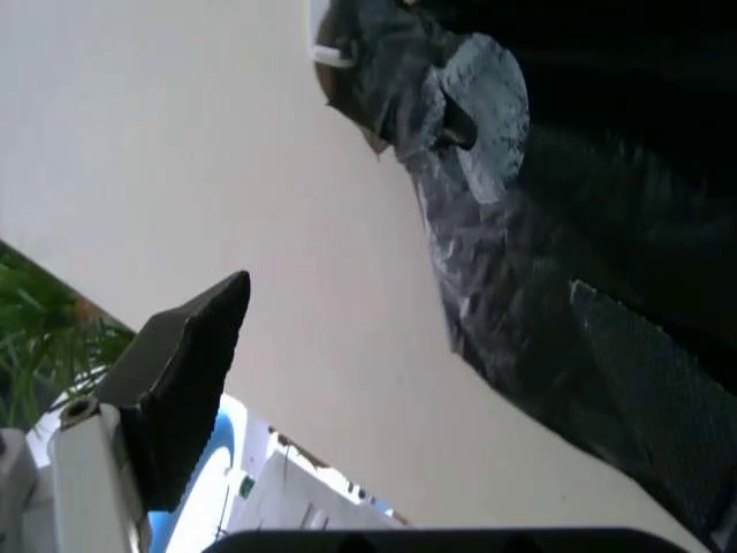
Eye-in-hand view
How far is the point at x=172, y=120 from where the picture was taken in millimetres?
364 mm.
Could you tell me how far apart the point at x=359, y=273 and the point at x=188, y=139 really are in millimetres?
197 mm.
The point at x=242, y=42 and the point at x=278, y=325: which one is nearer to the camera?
The point at x=242, y=42.
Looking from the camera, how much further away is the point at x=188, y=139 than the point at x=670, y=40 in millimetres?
226 mm.
